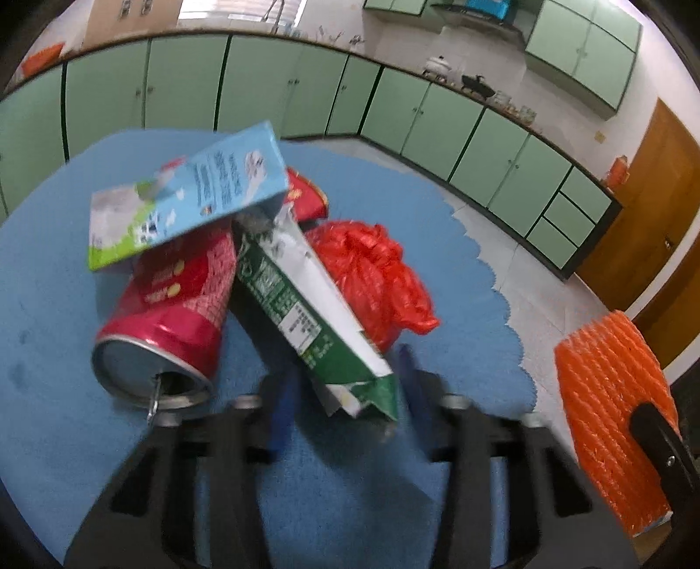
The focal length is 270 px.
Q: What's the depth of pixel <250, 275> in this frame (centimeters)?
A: 11.4 cm
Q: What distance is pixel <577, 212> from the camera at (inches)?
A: 50.1 in
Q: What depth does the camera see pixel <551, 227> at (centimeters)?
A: 144.9 cm
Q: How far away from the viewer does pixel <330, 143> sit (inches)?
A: 72.9 in
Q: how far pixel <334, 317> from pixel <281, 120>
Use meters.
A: 1.797 m
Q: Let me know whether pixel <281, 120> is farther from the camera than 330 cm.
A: no
